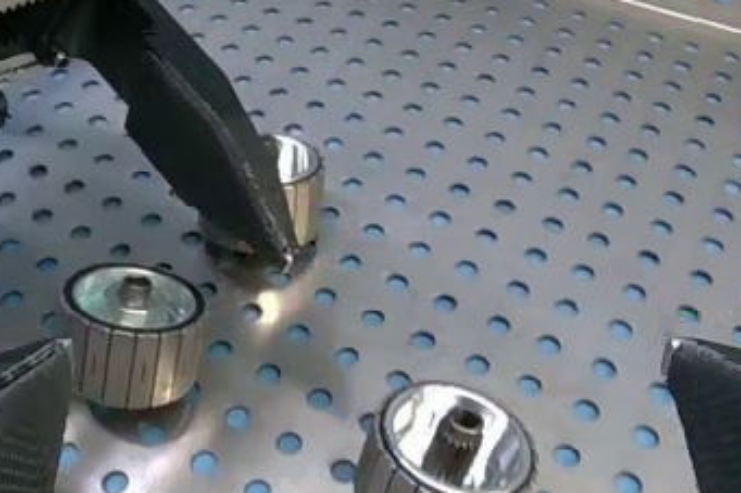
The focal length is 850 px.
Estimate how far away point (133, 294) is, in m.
0.203
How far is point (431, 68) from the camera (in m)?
0.325
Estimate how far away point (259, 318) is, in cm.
23.8
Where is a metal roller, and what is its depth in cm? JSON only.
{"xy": [133, 313], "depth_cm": 20.0}
